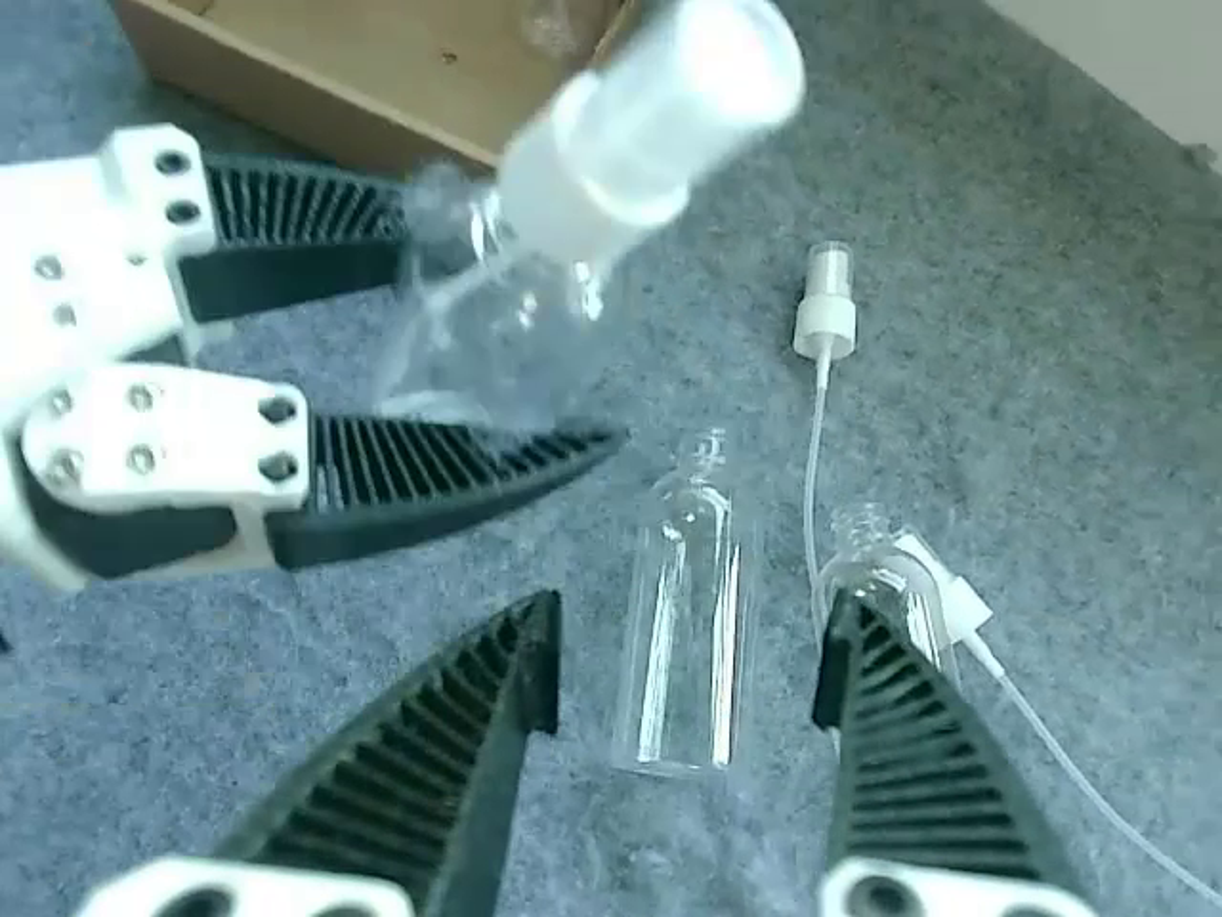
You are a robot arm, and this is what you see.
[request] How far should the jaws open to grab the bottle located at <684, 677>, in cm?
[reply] 4.3 centimetres
